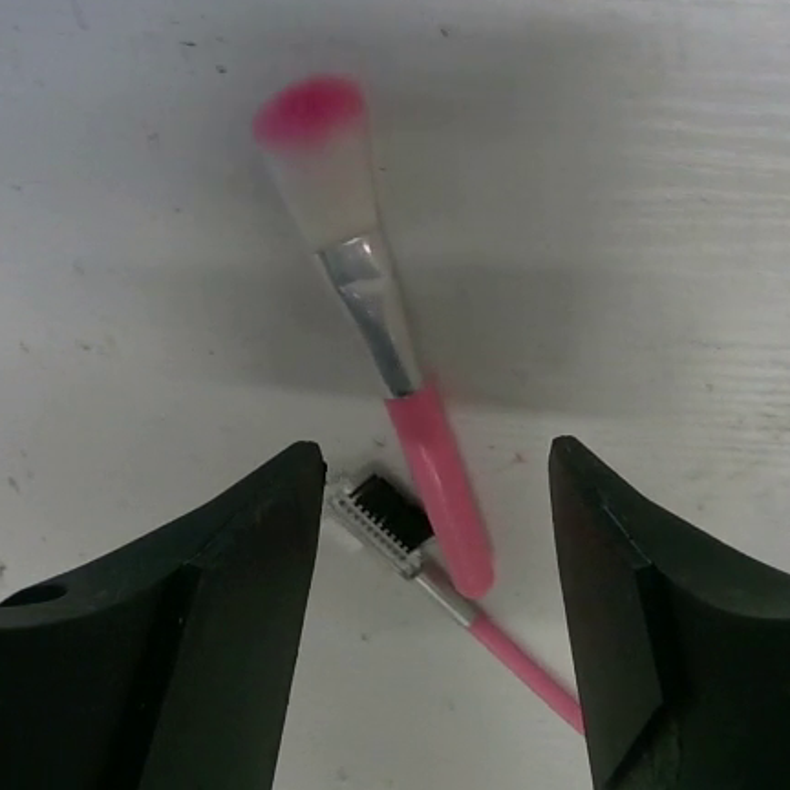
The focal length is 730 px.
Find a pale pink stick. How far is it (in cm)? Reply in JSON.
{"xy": [417, 414], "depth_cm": 15.9}
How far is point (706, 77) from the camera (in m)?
0.13
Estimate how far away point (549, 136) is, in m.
0.14
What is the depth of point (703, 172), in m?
0.14
